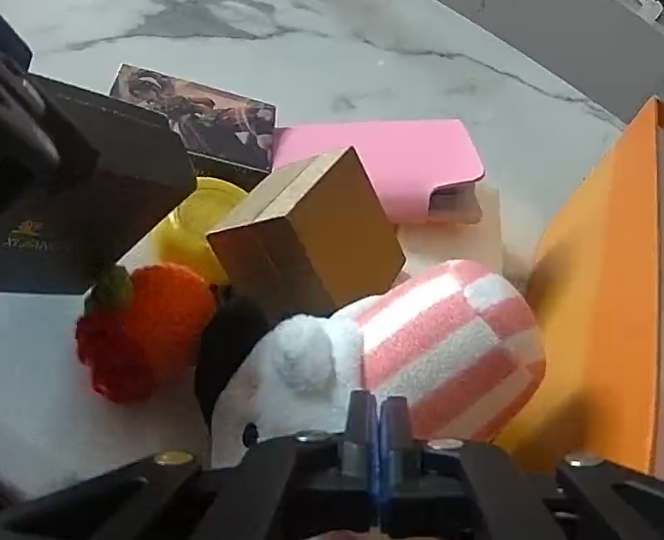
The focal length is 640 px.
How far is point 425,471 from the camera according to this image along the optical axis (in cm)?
10.1

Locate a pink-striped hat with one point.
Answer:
[393,359]

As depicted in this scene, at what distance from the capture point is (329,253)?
0.251m

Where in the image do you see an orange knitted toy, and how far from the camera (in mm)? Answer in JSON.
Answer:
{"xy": [153, 316], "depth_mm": 229}

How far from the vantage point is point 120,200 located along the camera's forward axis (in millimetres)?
192

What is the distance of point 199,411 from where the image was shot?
24.4cm

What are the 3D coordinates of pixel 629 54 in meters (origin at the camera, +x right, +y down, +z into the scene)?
(0.819, -0.601, 1.581)

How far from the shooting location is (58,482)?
20.4 centimetres

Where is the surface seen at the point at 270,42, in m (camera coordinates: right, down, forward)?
(-0.045, -0.162, 0.439)

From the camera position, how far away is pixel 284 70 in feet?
1.383

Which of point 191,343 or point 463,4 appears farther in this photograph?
point 463,4

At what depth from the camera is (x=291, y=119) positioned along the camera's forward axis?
388 mm

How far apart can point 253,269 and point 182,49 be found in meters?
0.211

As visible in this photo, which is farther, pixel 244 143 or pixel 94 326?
pixel 244 143

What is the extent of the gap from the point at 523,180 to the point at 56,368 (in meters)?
0.344

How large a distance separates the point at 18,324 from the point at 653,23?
178.3 cm

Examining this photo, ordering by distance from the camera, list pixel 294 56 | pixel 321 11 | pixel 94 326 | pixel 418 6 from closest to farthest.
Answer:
pixel 94 326 → pixel 294 56 → pixel 321 11 → pixel 418 6

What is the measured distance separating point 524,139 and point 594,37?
1355 mm

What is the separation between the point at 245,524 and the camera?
0.235 ft
